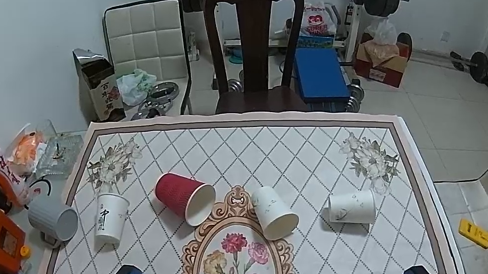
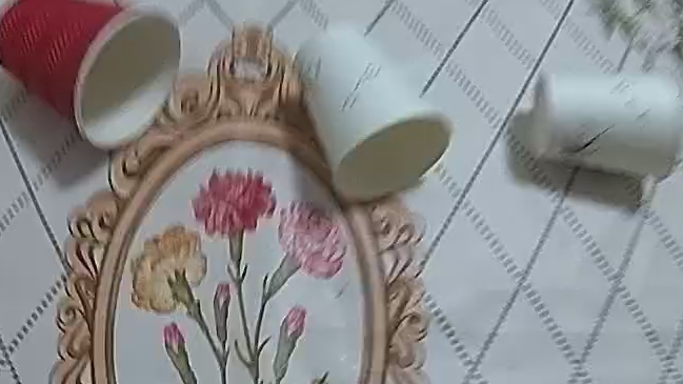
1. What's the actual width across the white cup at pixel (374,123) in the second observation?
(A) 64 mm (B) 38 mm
(A) 64 mm
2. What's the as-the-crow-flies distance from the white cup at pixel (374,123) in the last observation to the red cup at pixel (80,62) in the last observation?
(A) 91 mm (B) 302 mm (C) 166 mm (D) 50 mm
(C) 166 mm
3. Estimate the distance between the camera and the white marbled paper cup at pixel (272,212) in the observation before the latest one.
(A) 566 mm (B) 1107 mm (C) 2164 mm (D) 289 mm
(A) 566 mm
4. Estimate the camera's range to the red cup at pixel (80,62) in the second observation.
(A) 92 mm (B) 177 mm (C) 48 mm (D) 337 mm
(D) 337 mm
